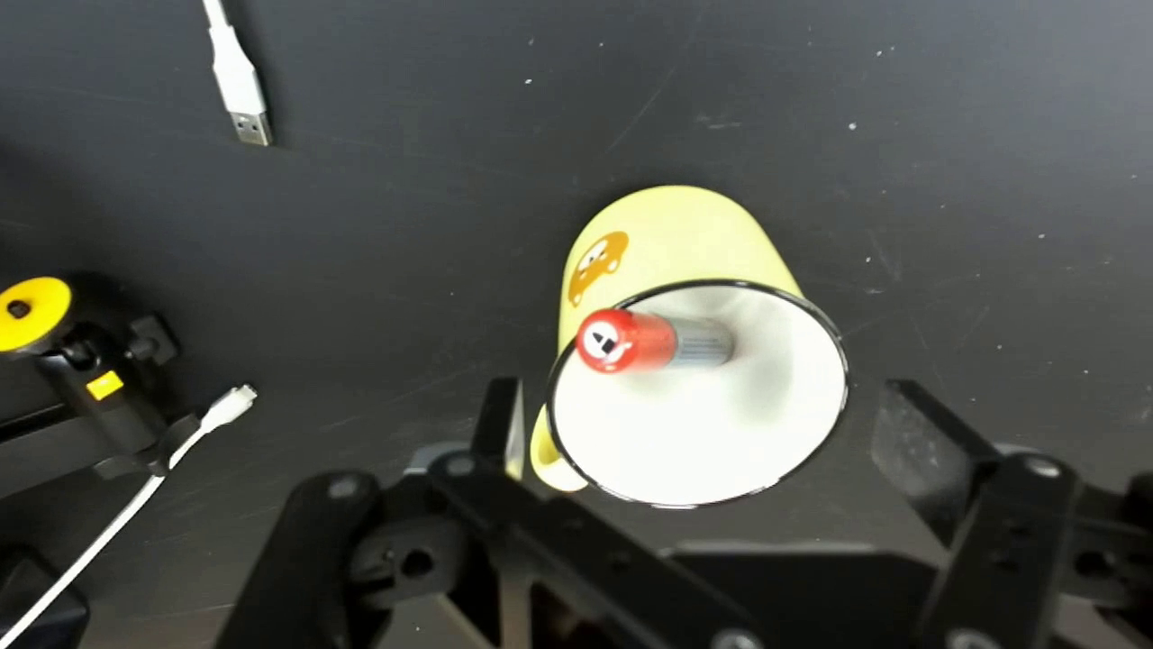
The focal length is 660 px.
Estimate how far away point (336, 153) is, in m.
0.250
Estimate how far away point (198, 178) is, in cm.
25.4
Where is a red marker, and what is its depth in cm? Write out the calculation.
Position in the image: (630, 341)
Edge pixels: (654, 315), (654, 369)
Span in pixels = 369 - 315 = 54 px
Physical span ≈ 1.5 cm
Depth = focal length × physical span / span in pixels = 660 × 1.5 / 54 = 18.3 cm
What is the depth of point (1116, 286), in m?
0.288
